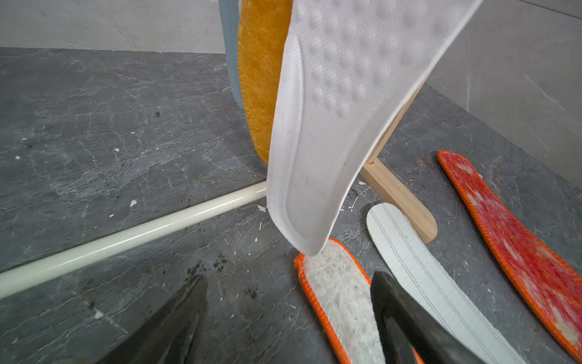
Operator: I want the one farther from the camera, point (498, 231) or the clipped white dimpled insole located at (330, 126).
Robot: point (498, 231)
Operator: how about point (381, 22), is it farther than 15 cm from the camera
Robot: No
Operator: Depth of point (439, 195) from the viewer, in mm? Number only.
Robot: 260
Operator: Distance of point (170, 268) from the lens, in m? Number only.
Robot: 0.15
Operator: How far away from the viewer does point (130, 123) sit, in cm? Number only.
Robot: 23
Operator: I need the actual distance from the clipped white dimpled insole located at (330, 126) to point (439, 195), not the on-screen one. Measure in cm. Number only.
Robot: 24
